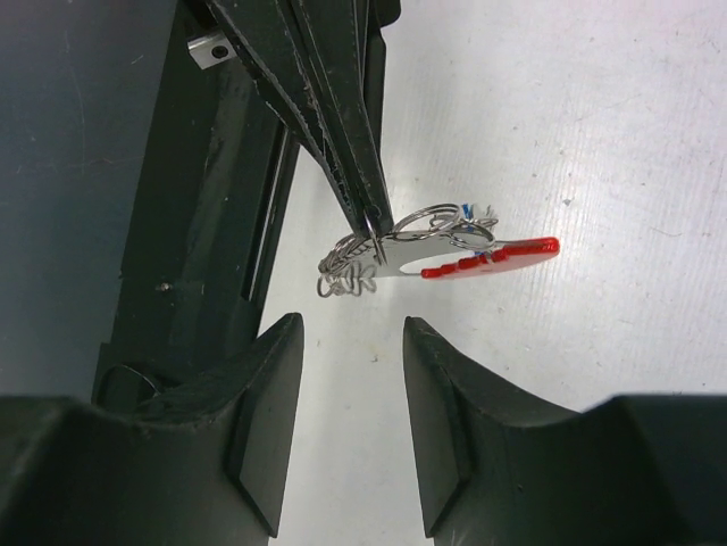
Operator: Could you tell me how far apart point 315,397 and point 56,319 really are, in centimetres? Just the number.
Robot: 29.1
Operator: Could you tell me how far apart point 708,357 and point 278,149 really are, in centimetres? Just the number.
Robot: 36.7
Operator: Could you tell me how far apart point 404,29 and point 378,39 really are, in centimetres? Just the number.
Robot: 24.1
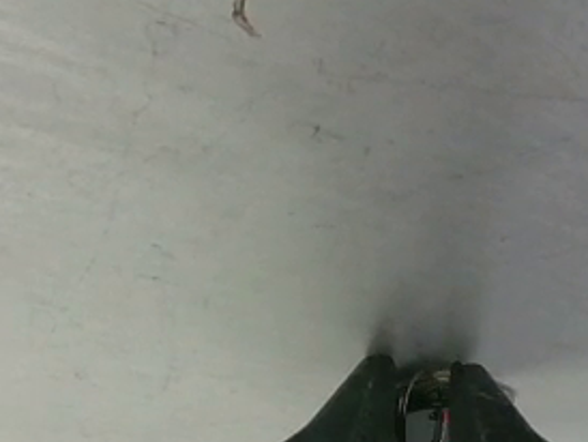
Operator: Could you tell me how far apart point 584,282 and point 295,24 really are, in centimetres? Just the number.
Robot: 6.6
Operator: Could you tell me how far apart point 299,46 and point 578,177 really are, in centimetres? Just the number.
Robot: 4.2
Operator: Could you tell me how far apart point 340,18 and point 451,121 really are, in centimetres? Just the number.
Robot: 2.0
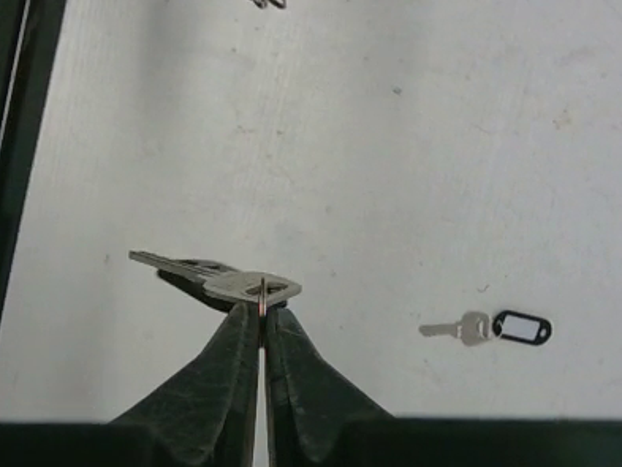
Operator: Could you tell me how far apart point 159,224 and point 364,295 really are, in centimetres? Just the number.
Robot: 15.0
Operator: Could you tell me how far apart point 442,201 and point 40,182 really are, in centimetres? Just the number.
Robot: 27.0
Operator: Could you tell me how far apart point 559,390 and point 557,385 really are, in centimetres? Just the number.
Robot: 0.4
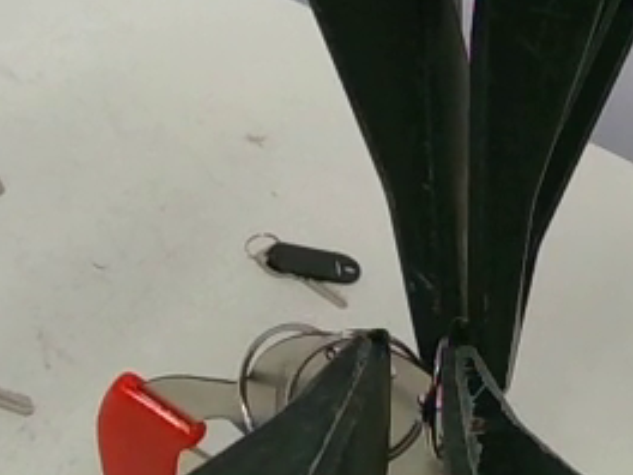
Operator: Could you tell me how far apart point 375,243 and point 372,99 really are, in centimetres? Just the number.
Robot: 37.9
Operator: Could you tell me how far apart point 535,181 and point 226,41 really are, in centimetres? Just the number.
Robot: 53.4
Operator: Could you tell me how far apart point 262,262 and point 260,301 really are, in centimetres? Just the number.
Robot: 2.8
